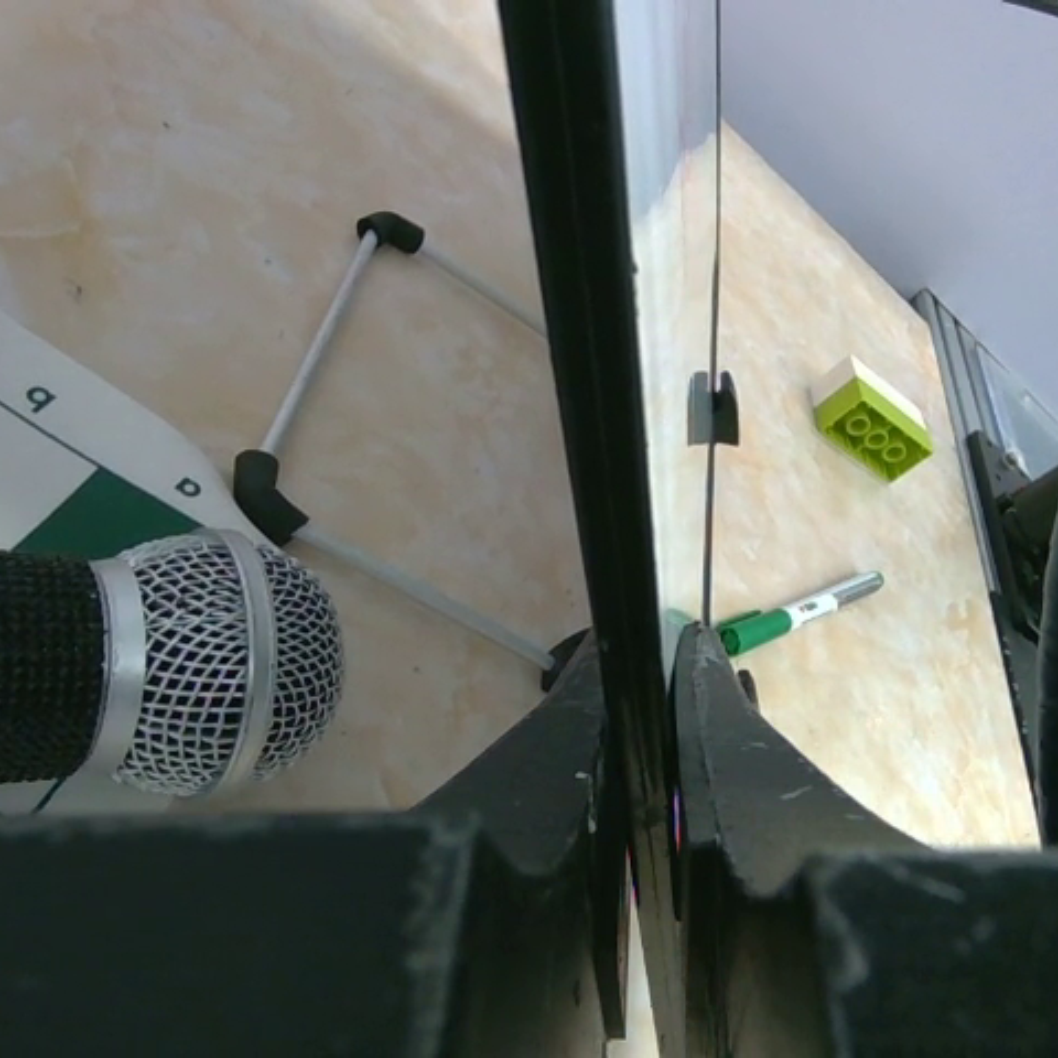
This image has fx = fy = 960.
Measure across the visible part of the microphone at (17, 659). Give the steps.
Real span ≈ 3.7 cm
Edge pixels: (16, 555), (20, 780)
Span in pixels = √((20 − 16)² + (780 − 555)²) = 225 px
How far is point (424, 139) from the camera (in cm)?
40.0
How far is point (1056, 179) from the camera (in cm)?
79.7
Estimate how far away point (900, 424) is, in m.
0.534
